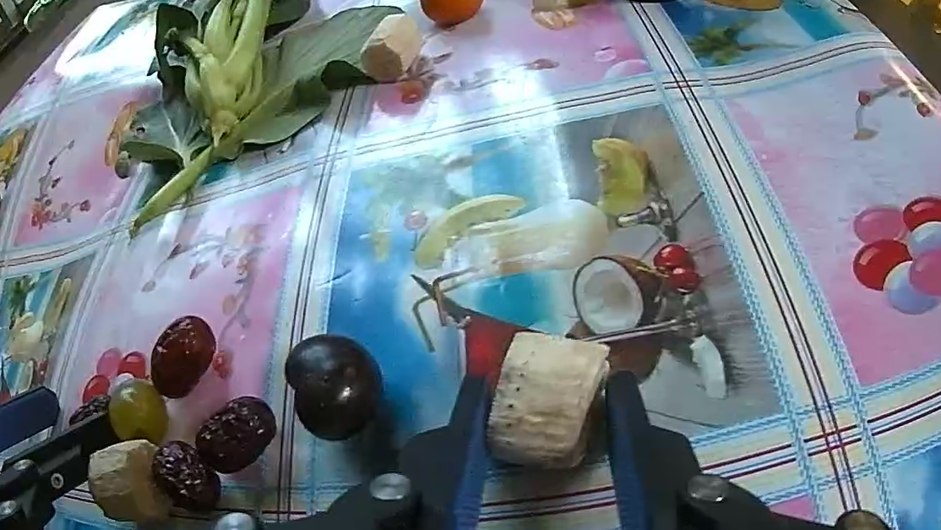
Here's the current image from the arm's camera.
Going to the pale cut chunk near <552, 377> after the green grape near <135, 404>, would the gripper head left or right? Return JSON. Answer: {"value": "right"}
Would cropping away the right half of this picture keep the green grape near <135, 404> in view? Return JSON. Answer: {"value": "yes"}
